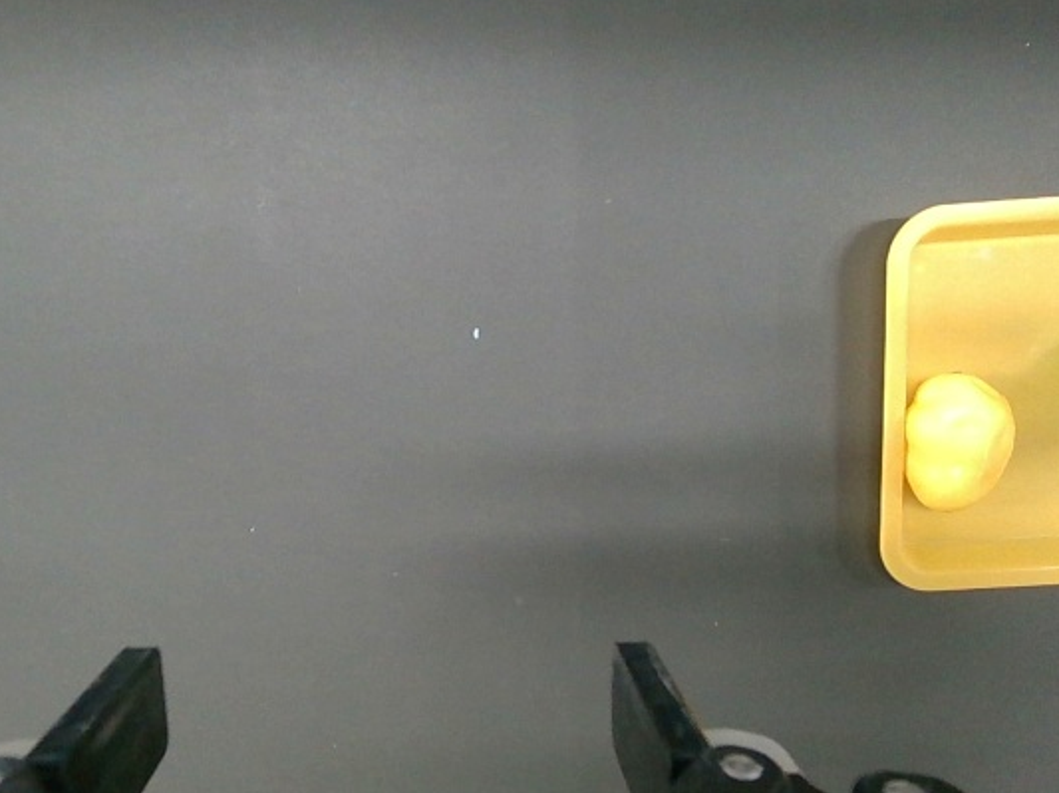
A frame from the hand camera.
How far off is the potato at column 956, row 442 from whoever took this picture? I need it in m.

0.491 metres

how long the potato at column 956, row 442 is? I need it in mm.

91 millimetres

